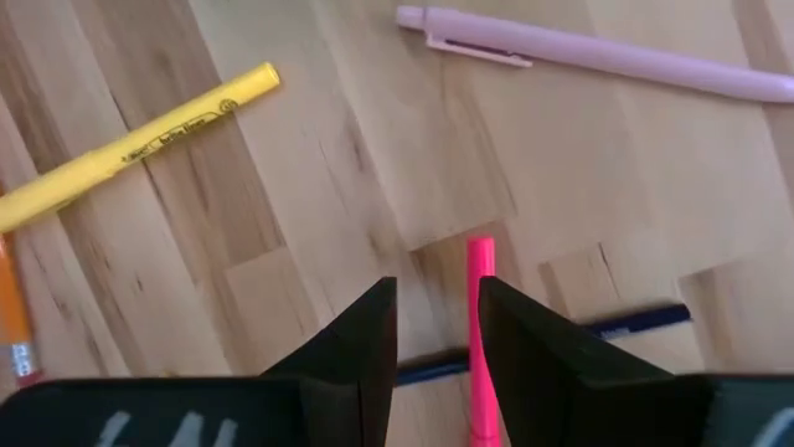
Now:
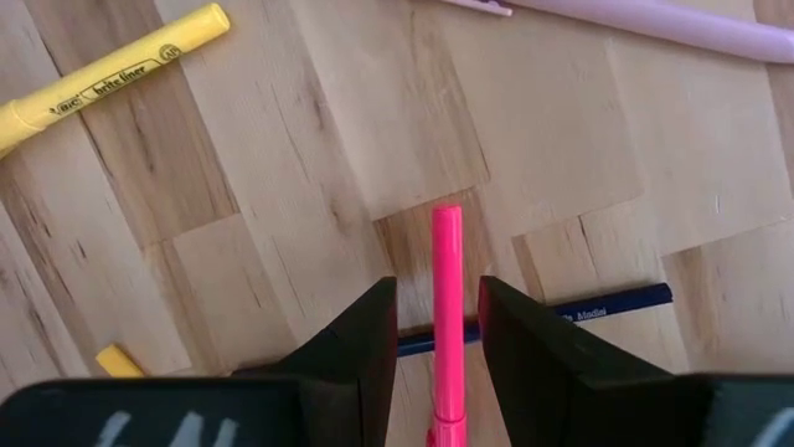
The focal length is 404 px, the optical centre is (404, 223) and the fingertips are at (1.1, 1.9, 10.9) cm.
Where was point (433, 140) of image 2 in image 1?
[463, 179]
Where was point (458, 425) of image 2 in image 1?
[492, 442]
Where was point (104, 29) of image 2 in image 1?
[168, 87]
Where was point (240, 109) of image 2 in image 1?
[287, 153]
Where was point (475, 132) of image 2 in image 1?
[502, 170]
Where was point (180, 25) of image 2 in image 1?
[237, 82]
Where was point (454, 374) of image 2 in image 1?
[491, 393]
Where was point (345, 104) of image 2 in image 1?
[383, 148]
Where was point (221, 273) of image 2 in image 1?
[268, 300]
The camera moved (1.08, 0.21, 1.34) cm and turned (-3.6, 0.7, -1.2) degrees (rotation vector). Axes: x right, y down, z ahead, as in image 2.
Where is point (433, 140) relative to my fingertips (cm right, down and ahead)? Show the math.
Same point in image 1: (463, 179)
Lens distortion: small
Without the rotation = (463, 179) rotated by (3.6, -0.7, 1.2) degrees = (460, 154)
Parallax in x = 460 - 433 = 27 px
Pixels from centre = 460 - 404 = 56 px
Depth = (focal length * move right - pixels from centre * move ahead) / parallax = (404 * 1.08 - 56 * 1.34) / 27 = (436.32 - 75.04) / 27 = 361.28 / 27 = 13.4 cm
Right of the camera = (x - centre x) * depth / focal length = (433 - 404) * 13.4 / 404 = 1.0 cm
Down from the camera = (y - centre y) * depth / focal length = (140 - 223) * 13.4 / 404 = -2.8 cm
Offset = (right, down, depth) - fingertips = (1.0, -2.8, 13.4) - (1.1, 1.9, 10.9) = (-0.1, -4.7, 2.5) cm
Between the fingers? no
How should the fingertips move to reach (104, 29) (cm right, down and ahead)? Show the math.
Same point in image 1: (168, 87)
Lens distortion: small
Without the rotation = (168, 87) rotated by (3.6, -0.7, 1.2) degrees = (159, 52)
Parallax in x = 159 - 104 = 55 px
Pixels from centre = 159 - 404 = -245 px
Depth = (focal length * move right - pixels from centre * move ahead) / parallax = (404 * 1.08 - (-245) * 1.34) / 55 = (436.32 - (-328.3)) / 55 = 764.62 / 55 = 13.9 cm
Right of the camera: about -10.5 cm
Down from the camera: about -6.8 cm
Offset = (right, down, depth) - fingertips = (-10.5, -6.8, 13.9) - (1.1, 1.9, 10.9) = (-11.6, -8.7, 3.0) cm
Between the fingers? no
